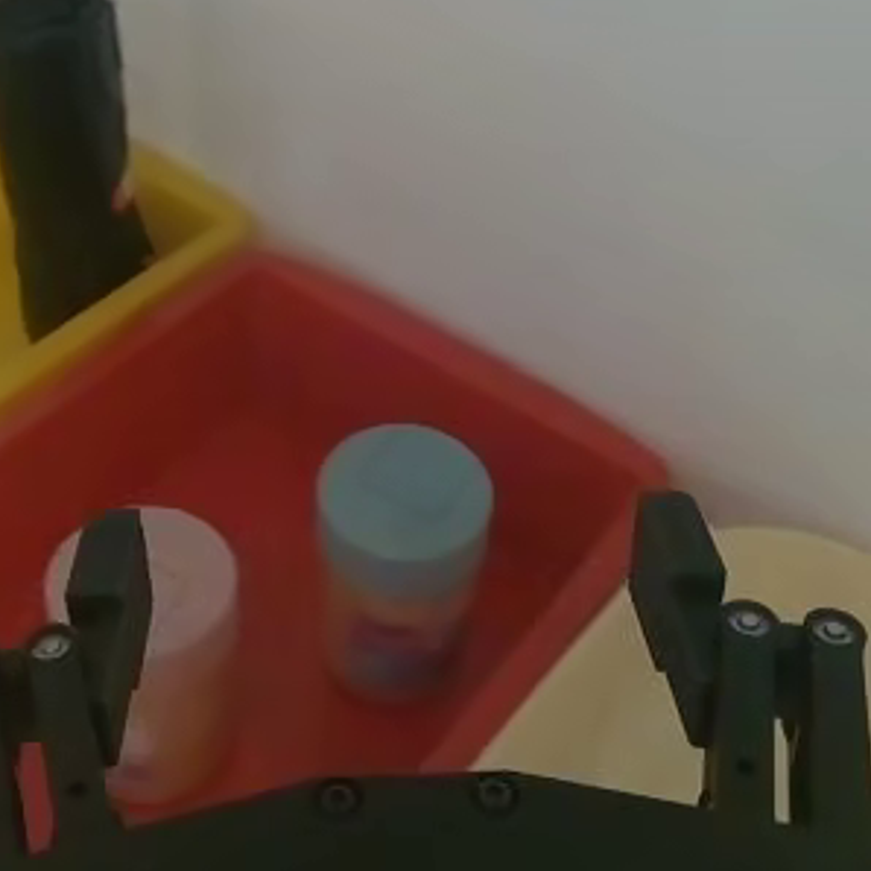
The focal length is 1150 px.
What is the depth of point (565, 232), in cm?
35.3
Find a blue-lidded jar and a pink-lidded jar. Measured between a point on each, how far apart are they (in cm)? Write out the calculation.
Blue-lidded jar: pixel (407, 498), depth ~ 31.9 cm
Pink-lidded jar: pixel (179, 729), depth ~ 30.4 cm
Difference in the image plane ~ 8.5 cm
Depth difference = 31.9 - 30.4 = 1.5 cm
Distance = sqrt(difference in the image plane**2 + depth difference**2) = sqrt(8.5**2 + 1.5**2) = 8.6 cm
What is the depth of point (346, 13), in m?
0.368
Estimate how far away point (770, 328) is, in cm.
32.1
